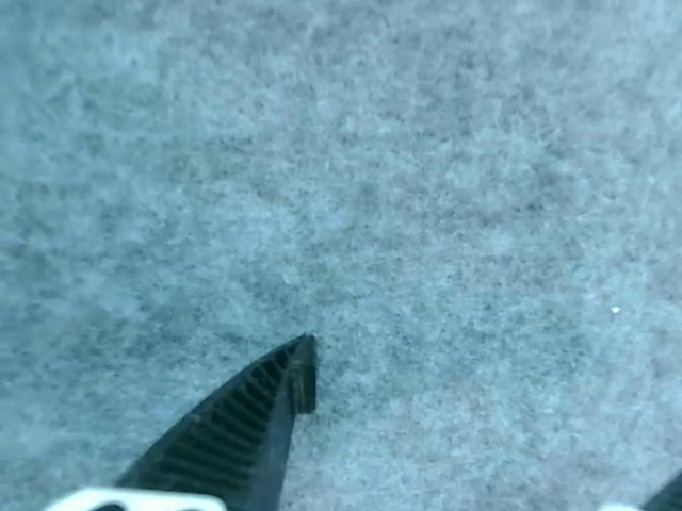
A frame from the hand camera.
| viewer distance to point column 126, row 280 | 111 millimetres |
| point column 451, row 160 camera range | 118 millimetres |
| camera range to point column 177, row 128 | 110 millimetres |
